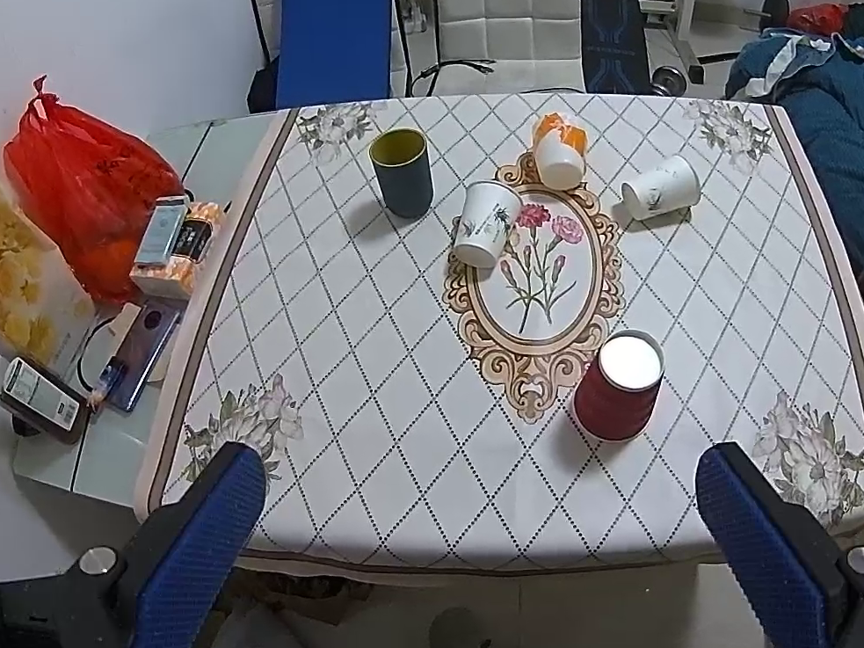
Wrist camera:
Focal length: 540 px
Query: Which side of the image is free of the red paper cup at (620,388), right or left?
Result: left
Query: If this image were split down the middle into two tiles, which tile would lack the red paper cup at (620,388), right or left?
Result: left
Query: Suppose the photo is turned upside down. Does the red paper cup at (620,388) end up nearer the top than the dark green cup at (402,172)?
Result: yes
